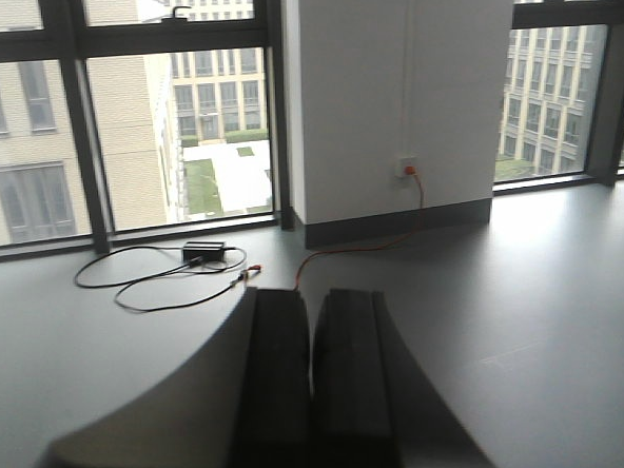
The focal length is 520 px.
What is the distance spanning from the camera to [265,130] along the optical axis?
7.712 feet

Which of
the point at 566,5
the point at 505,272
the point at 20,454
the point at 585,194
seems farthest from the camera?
the point at 585,194

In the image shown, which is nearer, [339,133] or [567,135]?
[339,133]

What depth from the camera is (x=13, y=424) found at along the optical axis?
135.4 cm

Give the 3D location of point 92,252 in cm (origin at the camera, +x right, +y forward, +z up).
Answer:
(-95.5, 226.2, -8.0)

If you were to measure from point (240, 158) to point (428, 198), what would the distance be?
866mm

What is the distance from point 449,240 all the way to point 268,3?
1237 mm

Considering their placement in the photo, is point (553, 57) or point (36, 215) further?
point (553, 57)

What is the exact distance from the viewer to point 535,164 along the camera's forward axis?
2.839 meters

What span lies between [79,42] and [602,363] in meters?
2.099

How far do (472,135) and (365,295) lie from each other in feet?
7.522

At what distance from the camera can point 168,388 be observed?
0.283 ft

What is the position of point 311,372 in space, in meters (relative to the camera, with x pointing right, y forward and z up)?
(0.000, 0.091, -0.024)

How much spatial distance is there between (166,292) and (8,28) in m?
1.166

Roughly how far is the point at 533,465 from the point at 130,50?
6.380 ft

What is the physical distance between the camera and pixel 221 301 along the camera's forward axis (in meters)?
1.863

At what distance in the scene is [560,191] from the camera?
275.6 centimetres

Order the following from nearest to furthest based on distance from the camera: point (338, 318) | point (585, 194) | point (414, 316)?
point (338, 318) < point (414, 316) < point (585, 194)

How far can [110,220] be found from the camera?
2288 millimetres

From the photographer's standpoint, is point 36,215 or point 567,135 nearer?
point 36,215

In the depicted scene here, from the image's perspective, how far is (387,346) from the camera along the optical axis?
3.84 inches

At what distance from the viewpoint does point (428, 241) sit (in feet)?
7.417

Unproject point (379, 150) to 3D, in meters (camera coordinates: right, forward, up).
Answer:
(0.285, 2.161, 0.350)
